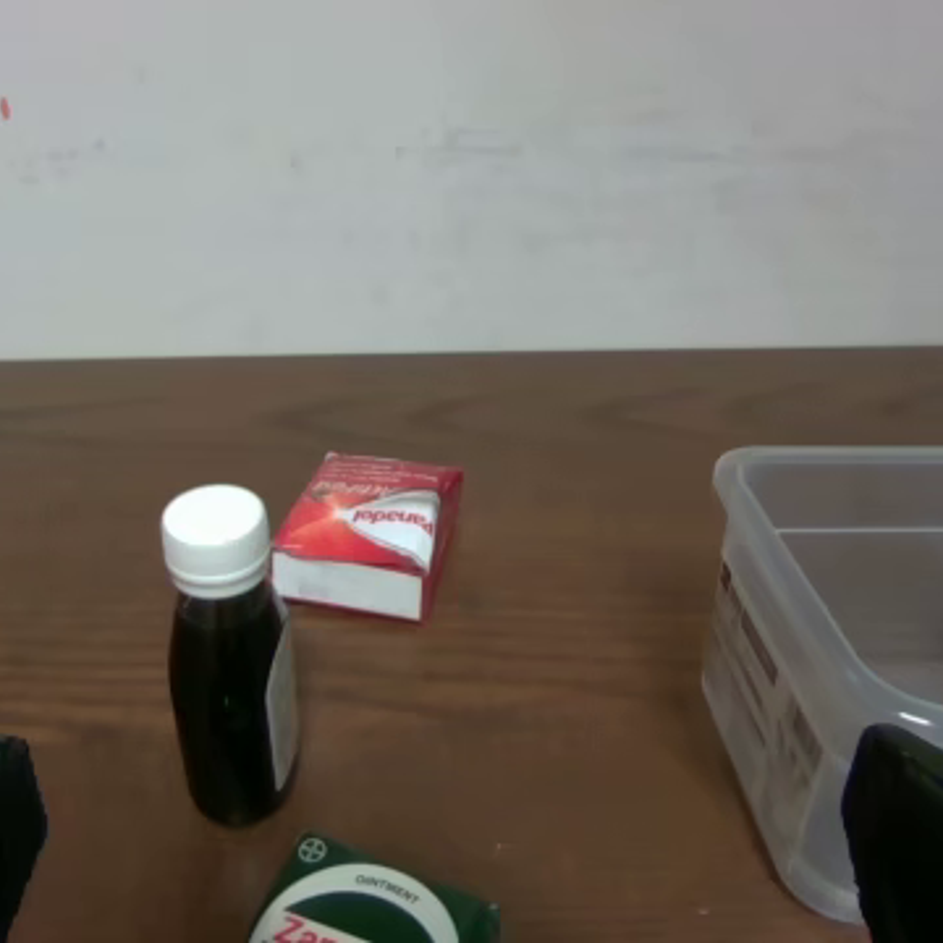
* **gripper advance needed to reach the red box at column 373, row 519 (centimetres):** 25.7
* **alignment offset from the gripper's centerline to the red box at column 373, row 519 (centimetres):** 2.3 left and 11.1 down
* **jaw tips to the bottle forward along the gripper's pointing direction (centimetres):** 13.1
